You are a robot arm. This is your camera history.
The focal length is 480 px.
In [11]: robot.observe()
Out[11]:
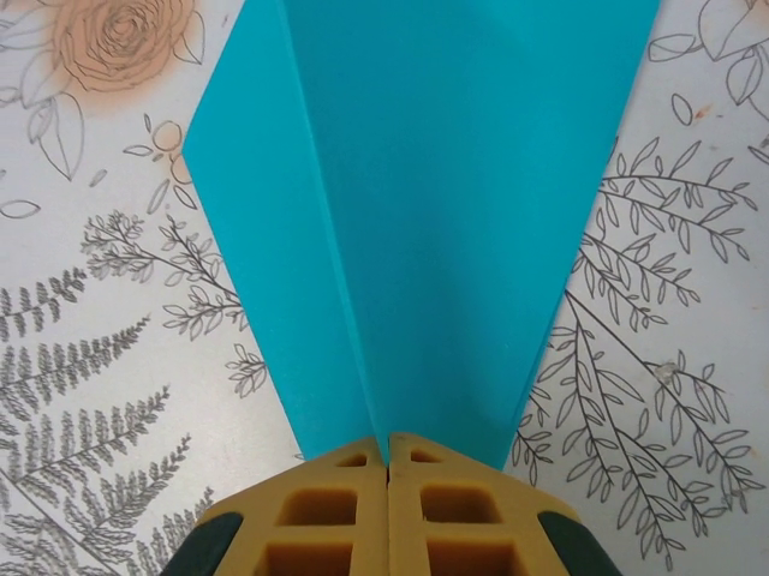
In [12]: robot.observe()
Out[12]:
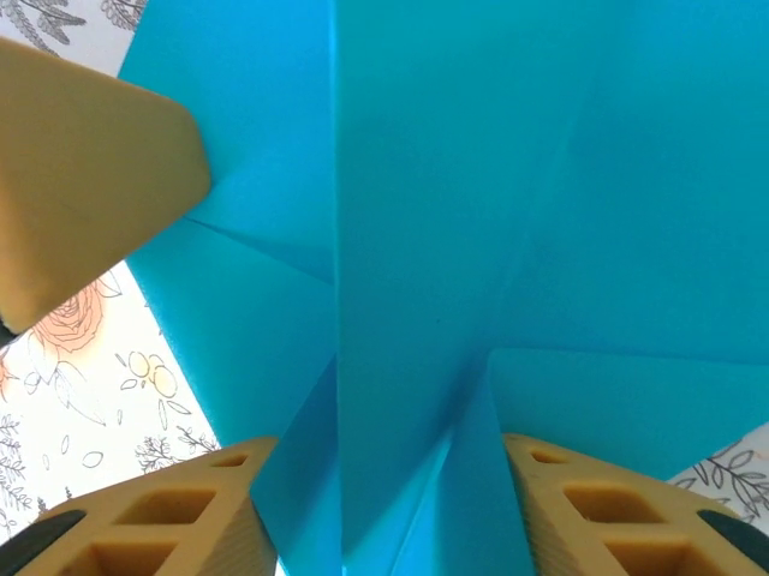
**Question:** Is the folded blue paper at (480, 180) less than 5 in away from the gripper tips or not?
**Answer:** yep

